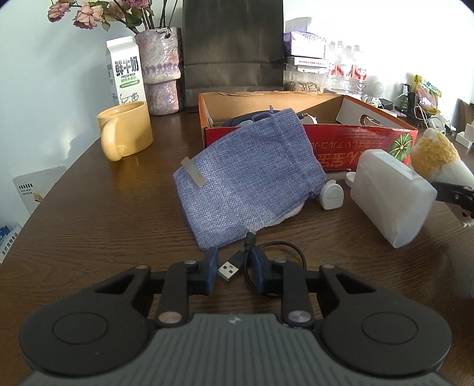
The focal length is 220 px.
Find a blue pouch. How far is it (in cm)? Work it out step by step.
Position in the image: (260, 170)
Endpoints: (226, 135), (269, 224)
Size in the image = √((269 − 226)² + (224 − 135)²) = 99 px
Real size ≈ 9.5 cm
Distance from the camera = focal length × real size / size in the image = 220 × 9.5 / 99 = 21.1 cm
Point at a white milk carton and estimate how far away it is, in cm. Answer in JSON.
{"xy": [124, 66], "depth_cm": 40.1}
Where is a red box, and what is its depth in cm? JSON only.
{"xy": [351, 126], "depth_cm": 22.8}
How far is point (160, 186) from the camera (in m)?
0.263
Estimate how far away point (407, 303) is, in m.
0.053
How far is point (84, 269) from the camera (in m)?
0.160
